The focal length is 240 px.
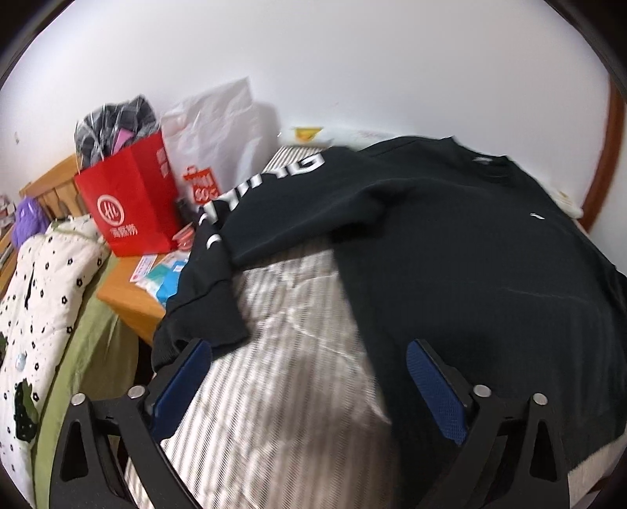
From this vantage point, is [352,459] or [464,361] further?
[464,361]

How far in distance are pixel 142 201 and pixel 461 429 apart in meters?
0.560

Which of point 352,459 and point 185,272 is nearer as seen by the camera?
point 352,459

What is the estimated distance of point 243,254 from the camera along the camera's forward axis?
0.764 feet

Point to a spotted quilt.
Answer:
(35, 305)

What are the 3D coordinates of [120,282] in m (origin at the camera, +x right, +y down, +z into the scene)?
(-0.460, 0.031, 0.452)

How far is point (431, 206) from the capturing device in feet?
0.909

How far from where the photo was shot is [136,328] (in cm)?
49.8

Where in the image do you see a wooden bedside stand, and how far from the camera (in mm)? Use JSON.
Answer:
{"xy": [129, 290], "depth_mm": 433}

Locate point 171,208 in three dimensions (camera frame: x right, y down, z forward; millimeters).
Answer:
(-316, -140, 472)

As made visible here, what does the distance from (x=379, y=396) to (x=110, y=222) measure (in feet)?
2.023

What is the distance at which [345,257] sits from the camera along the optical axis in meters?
0.229

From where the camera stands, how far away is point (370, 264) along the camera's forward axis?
0.224 meters

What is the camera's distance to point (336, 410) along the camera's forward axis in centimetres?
14.9

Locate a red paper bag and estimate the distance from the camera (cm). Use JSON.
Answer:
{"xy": [129, 204], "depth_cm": 39.2}

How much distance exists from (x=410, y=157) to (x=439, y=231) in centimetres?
20.9

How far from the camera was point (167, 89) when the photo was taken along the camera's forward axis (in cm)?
40.4

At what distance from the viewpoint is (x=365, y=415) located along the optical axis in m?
0.145

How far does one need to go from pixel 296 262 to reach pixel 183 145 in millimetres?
354

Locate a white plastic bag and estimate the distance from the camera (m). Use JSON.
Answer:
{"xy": [220, 145], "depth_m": 0.402}

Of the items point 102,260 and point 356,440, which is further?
point 102,260

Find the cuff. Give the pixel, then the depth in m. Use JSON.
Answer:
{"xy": [200, 325], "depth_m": 0.175}
